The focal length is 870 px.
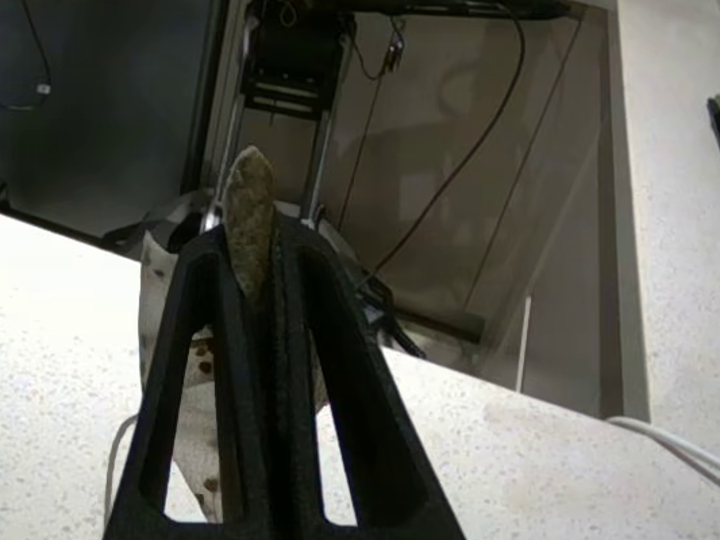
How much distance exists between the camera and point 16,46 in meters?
1.633

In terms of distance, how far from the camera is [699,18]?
1446mm

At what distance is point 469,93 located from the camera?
1.568m

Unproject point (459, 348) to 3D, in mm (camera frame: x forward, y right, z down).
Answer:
(1783, 184, 158)

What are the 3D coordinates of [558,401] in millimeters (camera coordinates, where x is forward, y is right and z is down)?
(957, 198, 138)

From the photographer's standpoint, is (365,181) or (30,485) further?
(365,181)

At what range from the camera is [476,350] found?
5.868 feet

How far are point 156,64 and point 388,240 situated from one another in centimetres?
56.4

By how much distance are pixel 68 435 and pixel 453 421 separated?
243 mm

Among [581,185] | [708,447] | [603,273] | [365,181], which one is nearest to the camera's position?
[708,447]

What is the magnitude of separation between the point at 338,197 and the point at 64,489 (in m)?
1.308

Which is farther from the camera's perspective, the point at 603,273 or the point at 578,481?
the point at 603,273

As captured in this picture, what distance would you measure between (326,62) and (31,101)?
72.5 cm

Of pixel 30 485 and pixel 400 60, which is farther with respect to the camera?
pixel 400 60

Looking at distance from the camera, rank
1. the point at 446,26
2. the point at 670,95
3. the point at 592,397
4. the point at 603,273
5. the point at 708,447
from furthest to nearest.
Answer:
the point at 446,26, the point at 670,95, the point at 603,273, the point at 592,397, the point at 708,447

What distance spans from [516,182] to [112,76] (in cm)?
77.9

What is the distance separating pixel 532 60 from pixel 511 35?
5.4 cm

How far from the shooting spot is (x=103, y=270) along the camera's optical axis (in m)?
0.611

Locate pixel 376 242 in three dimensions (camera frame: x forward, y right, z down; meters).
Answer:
(1.757, 0.022, -0.051)

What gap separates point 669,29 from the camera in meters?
1.377

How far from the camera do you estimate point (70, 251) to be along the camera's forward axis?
0.617 meters

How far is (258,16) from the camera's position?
1.307 meters

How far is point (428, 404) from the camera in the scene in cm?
58.3
